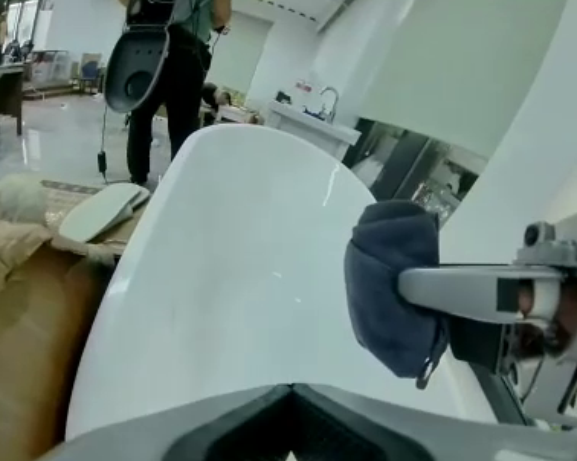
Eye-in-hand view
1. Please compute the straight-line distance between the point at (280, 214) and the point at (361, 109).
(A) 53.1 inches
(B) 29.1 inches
(A) 53.1 inches
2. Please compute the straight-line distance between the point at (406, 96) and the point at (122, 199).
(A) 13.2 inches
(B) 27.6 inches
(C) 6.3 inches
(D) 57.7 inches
(D) 57.7 inches
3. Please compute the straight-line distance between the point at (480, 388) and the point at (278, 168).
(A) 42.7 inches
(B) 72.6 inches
(A) 42.7 inches
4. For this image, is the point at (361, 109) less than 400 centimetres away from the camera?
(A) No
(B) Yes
(B) Yes
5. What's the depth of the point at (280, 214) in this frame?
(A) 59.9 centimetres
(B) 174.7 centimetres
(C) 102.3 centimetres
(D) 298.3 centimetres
(C) 102.3 centimetres
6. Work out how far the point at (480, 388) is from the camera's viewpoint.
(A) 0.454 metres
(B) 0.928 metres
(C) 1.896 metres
(A) 0.454 metres
